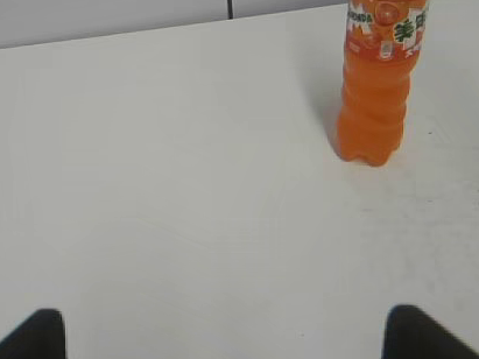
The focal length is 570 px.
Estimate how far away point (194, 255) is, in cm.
45.4
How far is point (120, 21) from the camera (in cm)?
73.5
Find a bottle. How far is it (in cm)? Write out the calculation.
Pixel: (380, 60)
Edges: (345, 33), (421, 47)
Size in the image = sqrt((421 - 345)**2 + (47 - 33)**2) = 77 px
Physical size ~ 5.8 cm
Distance = focal length * physical size / size in the image = 570 * 5.8 / 77 = 42.9 cm
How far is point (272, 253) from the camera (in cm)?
45.0
